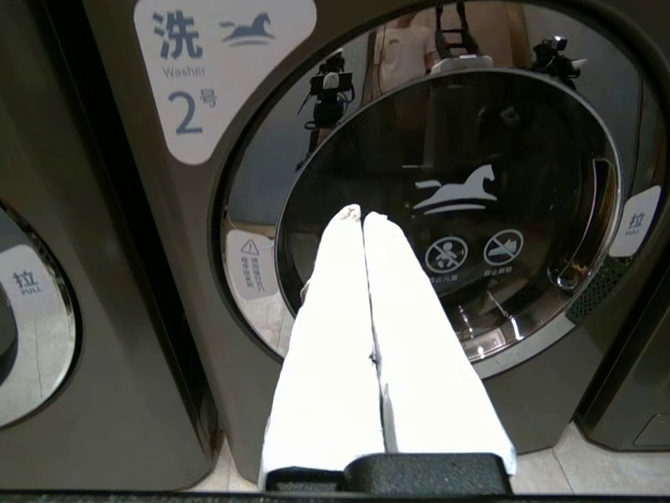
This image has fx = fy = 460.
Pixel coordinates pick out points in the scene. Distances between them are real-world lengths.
The distance separating the spot at [587, 200] and the spot at [415, 72] is roughly twenty-eight centimetres.
The distance separating the spot at [398, 105] and the spot at [636, 219] is roughly thirty-four centimetres.
The distance separating the spot at [184, 130] and the spot at [546, 239] is roughly forty-four centimetres.
The depth of the spot at [398, 105] is forty-four centimetres.
Between the spot at [122, 66] and the spot at [587, 200], the one lying at greater depth is the spot at [587, 200].
In camera coordinates, the spot at [546, 239] has a depth of fifty-seven centimetres.
